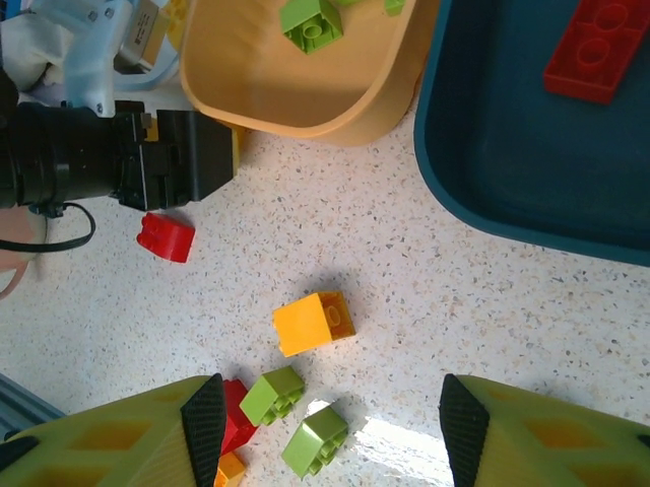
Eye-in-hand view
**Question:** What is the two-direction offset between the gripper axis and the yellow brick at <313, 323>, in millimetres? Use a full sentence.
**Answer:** It's 10 millimeters to the left and 79 millimeters down in the gripper's frame.

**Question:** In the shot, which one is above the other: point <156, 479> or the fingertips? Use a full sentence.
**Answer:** In the shot, the fingertips are above point <156, 479>.

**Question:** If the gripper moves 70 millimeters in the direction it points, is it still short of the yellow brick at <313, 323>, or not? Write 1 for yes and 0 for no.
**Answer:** 1

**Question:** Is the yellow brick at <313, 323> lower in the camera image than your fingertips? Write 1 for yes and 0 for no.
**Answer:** 0.

